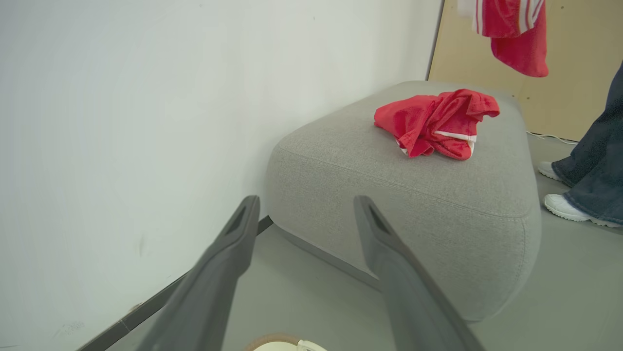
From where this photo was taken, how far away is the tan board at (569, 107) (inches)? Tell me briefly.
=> About 53.2 in from the camera.
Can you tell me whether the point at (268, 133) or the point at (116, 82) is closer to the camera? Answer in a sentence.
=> Pretty sure it's the point at (116, 82).
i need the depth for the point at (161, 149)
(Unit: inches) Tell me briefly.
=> Roughly 17.9 in.
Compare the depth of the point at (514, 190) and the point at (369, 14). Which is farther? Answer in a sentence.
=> The point at (369, 14) is the farther one.
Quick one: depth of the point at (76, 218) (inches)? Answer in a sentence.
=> I'd estimate 14.7 in.
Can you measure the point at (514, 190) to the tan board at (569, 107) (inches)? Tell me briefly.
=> Just about 64.0 in.
